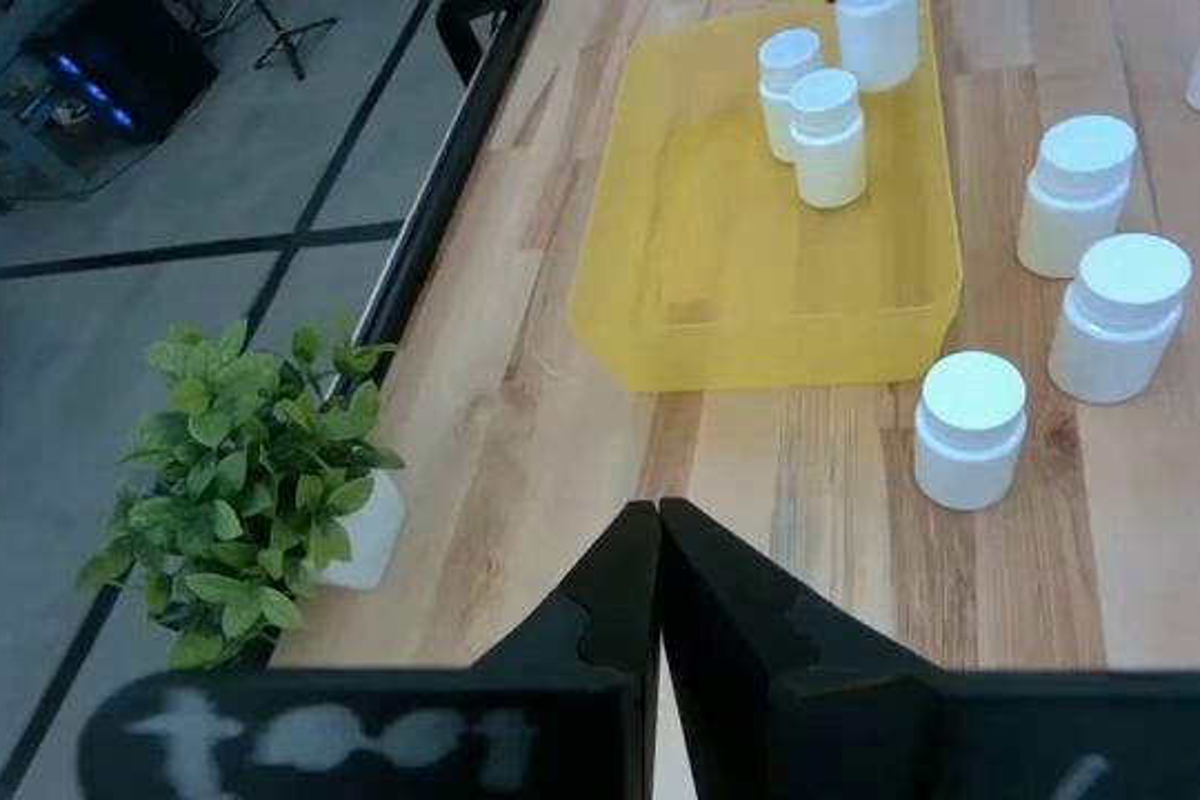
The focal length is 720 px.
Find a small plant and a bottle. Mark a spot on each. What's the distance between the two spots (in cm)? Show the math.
Small plant: at (261, 454), depth ≈ 32.0 cm
Bottle: at (1078, 178), depth ≈ 31.1 cm
Gap across the image ≈ 38.0 cm
Depth gap = 32.0 − 31.1 = 0.9 cm
Total distance = √(gap across the image² + depth gap²) = √(38.0² + 0.9²) = 38.0 cm
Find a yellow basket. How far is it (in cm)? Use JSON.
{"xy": [750, 290], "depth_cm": 42.4}
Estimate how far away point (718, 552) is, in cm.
8.4
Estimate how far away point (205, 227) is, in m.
2.251
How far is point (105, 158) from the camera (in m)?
2.804
